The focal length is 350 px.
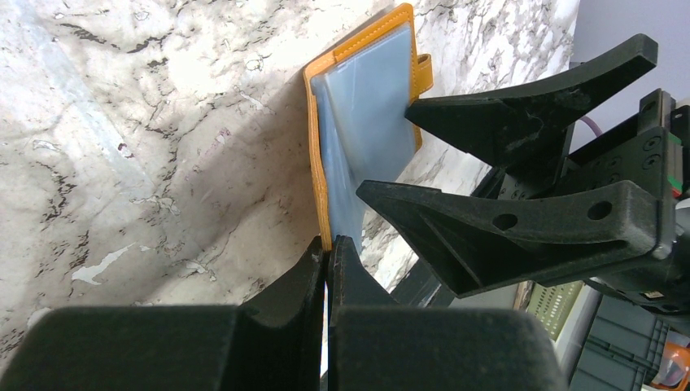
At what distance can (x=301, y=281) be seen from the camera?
0.308 ft

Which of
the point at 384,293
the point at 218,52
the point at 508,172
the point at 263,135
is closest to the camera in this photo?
the point at 384,293

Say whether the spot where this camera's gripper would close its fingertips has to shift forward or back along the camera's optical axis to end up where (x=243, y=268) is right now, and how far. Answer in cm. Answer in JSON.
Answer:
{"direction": "forward", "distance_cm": 2.5}

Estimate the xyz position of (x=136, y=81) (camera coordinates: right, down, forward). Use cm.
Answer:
(-7.1, -3.9, 11.7)

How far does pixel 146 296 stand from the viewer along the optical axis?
5.54 inches

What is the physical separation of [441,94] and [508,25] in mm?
128

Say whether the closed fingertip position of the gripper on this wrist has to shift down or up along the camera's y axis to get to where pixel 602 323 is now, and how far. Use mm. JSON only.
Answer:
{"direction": "down", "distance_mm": 750}

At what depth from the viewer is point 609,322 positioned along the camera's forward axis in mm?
2161

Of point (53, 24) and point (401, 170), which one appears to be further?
point (401, 170)

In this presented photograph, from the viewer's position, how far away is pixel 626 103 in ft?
1.814

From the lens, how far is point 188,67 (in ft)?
0.419

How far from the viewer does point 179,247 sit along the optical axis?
0.145m

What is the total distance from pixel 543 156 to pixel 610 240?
3.89 inches

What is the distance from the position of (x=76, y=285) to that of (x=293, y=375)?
0.349 feet

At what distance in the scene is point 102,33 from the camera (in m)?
0.106

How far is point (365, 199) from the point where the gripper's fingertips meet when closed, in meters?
0.050

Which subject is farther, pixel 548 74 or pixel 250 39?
pixel 548 74

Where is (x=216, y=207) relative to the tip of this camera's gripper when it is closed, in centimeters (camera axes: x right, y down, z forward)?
(-5.0, -1.5, 0.4)

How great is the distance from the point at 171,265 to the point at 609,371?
8.533 feet

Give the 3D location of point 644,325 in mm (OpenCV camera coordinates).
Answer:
(1781, 752, 2097)

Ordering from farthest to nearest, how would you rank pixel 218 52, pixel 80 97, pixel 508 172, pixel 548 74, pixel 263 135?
1. pixel 548 74
2. pixel 508 172
3. pixel 263 135
4. pixel 218 52
5. pixel 80 97

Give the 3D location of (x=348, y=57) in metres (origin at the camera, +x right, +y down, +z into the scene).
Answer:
(0.000, -0.071, 0.175)

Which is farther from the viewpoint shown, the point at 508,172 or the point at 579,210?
the point at 508,172

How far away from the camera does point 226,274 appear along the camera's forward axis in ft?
0.548

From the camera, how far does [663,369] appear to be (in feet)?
6.461

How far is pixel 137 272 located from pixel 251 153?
2.60 inches

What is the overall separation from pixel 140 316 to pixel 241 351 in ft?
0.033
